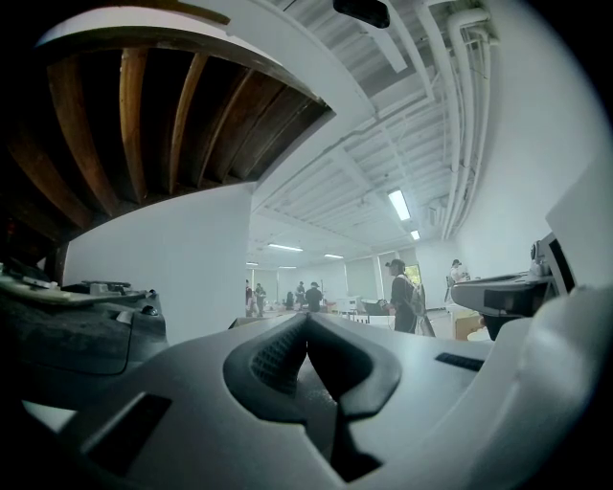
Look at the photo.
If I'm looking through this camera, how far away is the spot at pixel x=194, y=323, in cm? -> Seen from the camera, the spot at pixel x=194, y=323 lies at a depth of 110 centimeters.
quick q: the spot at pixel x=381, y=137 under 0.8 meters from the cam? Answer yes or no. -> no
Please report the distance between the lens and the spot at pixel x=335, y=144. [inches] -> From the viewpoint of this photo, the spot at pixel x=335, y=144 is 48 inches away.
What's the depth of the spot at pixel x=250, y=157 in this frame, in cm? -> Seen from the camera, the spot at pixel x=250, y=157 lies at a depth of 134 centimeters.
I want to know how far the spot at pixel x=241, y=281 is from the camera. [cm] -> Along the camera's viewing axis, the spot at pixel x=241, y=281 is 156 centimeters out.
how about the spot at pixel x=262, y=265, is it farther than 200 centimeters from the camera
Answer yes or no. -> yes
